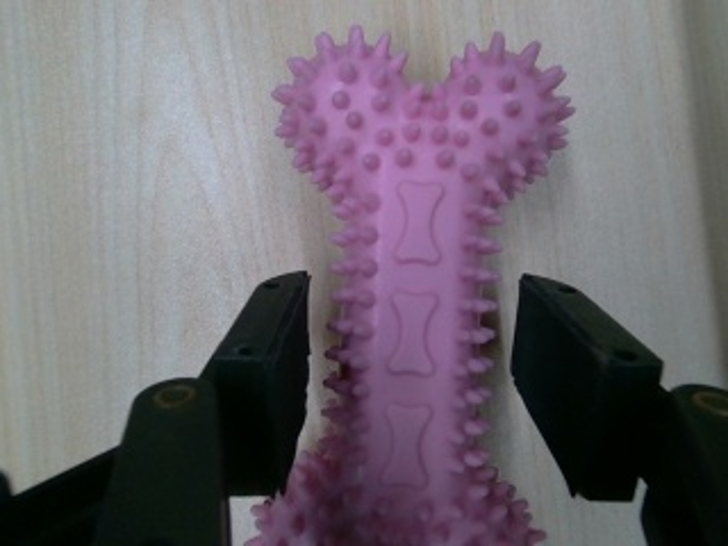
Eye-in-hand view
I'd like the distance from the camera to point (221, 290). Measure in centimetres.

12 cm.

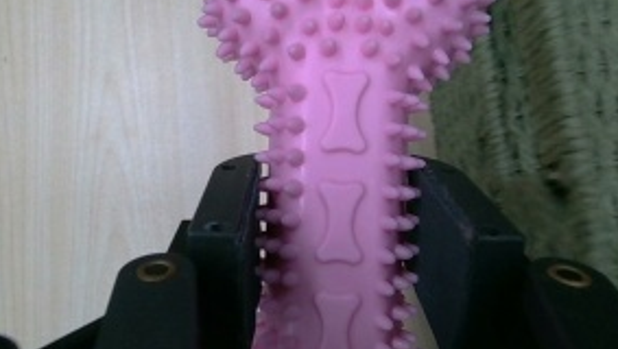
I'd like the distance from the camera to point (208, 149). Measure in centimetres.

25 cm.

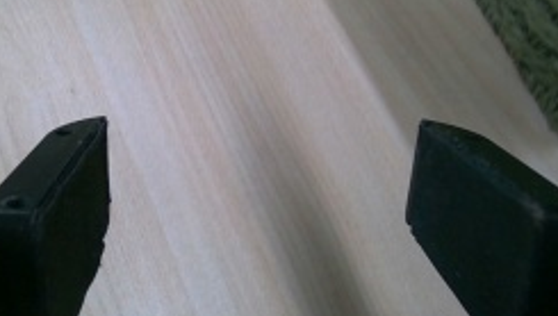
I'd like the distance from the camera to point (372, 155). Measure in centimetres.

17 cm.

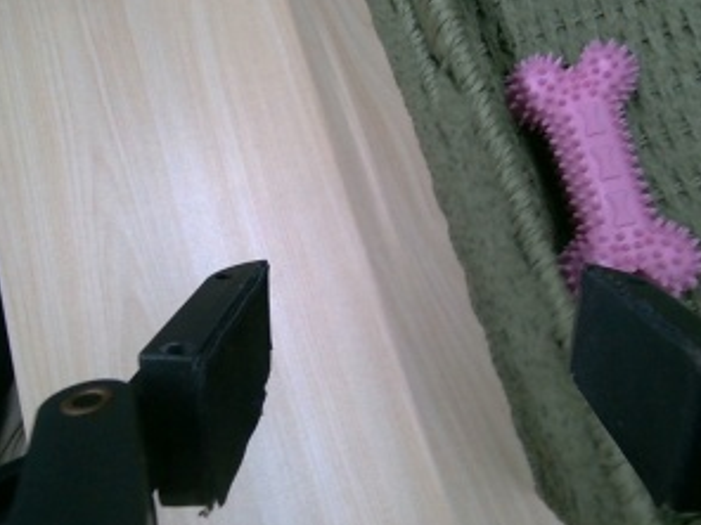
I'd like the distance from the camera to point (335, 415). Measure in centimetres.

24 cm.

